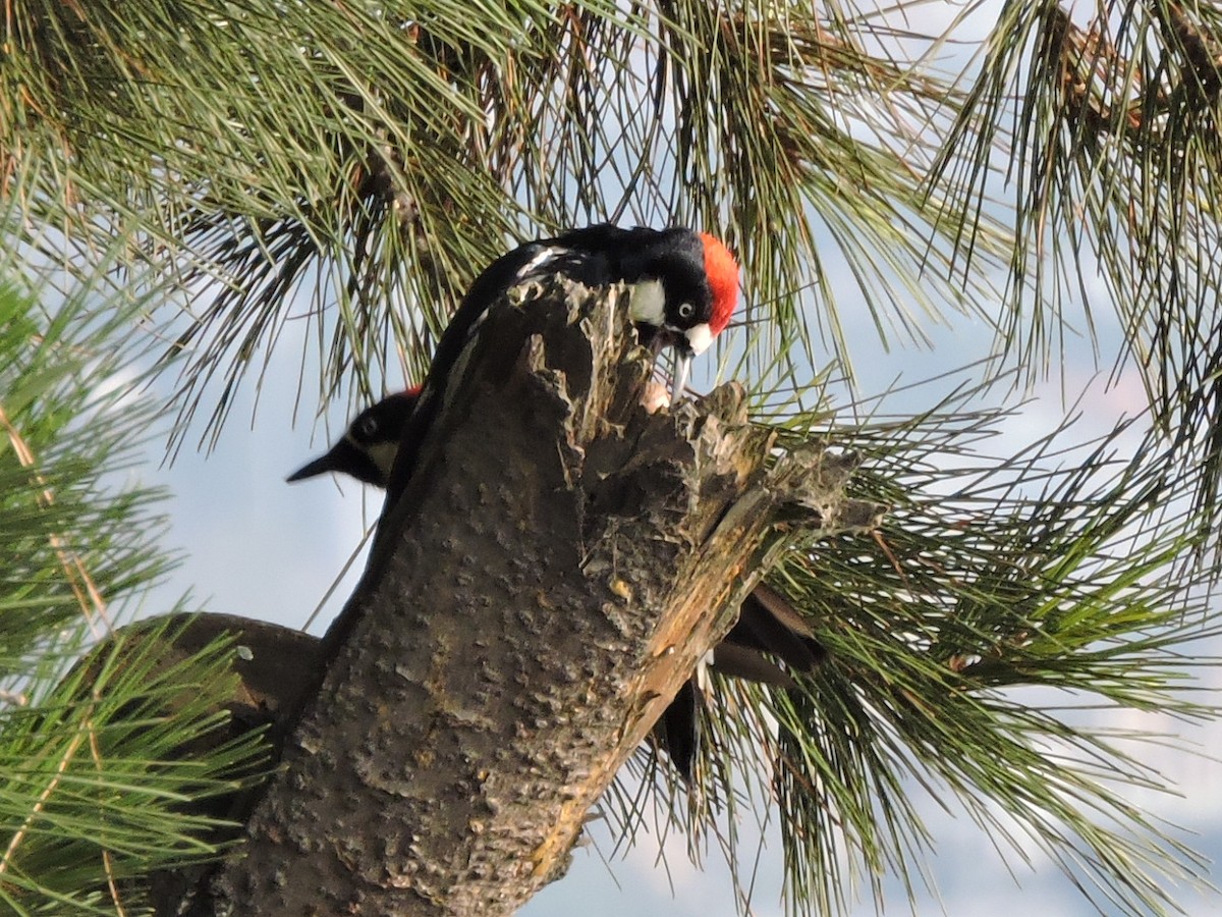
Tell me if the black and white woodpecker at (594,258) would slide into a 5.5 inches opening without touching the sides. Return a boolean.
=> true
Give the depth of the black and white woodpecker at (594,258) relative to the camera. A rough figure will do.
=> 66 centimeters
